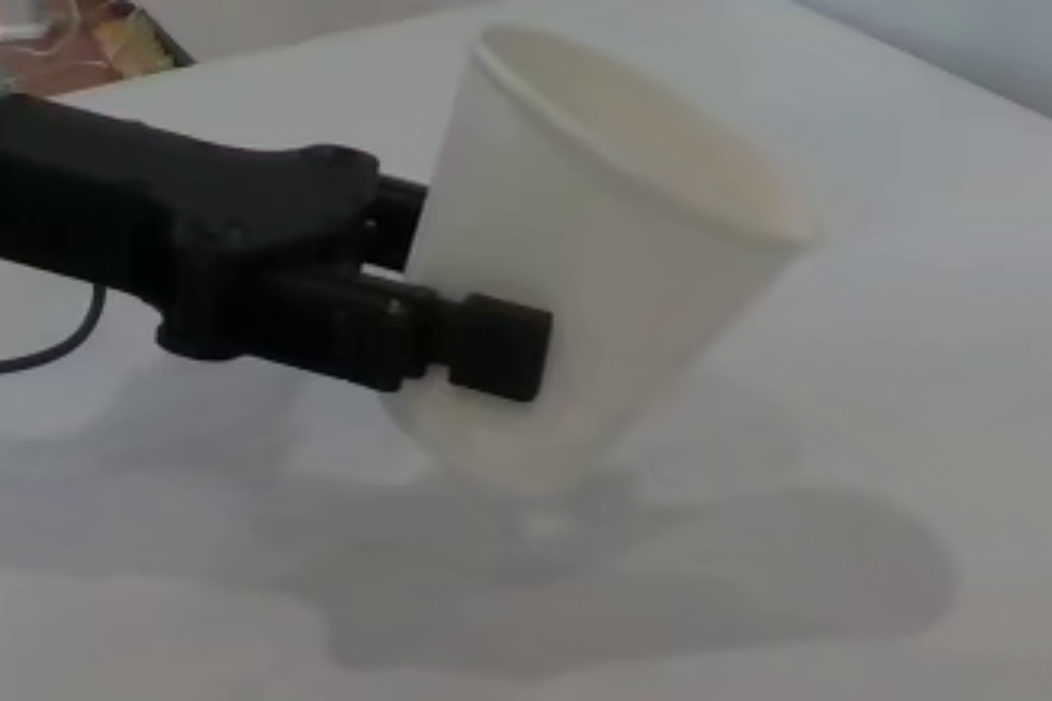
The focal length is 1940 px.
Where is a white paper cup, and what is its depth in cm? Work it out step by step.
Position in the image: (593, 200)
Endpoints: (431, 187), (687, 365)
Size in the image = sqrt((687 - 431)^2 + (365 - 187)^2) = 312 px
Real size ≈ 6.5 cm
Depth = focal length * real size / size in the image = 1940 * 6.5 / 312 = 40.4 cm
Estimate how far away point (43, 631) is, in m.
0.47
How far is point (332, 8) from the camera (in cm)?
172.4
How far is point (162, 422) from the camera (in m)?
0.56
